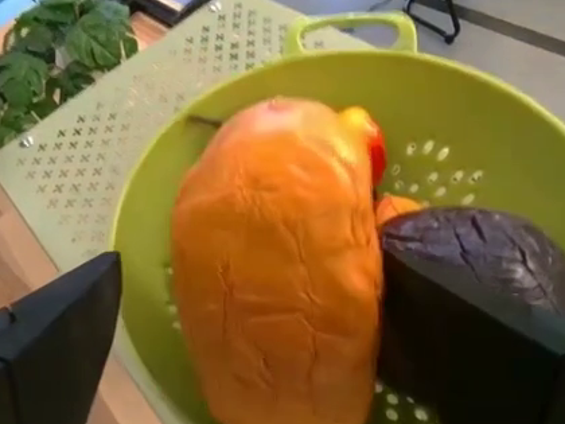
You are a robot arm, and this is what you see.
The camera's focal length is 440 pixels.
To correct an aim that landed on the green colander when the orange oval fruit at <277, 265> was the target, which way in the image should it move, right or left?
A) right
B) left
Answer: A)
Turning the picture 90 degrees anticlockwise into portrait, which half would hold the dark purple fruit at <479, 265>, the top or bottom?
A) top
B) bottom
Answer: A)
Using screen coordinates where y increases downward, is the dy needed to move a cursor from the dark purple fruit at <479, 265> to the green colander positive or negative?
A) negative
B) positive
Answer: A)
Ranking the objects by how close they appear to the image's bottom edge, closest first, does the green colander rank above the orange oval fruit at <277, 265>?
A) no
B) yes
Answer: A)
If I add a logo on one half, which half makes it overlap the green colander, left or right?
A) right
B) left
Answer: B)
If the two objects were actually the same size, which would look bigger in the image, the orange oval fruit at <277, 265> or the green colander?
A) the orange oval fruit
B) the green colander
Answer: A)
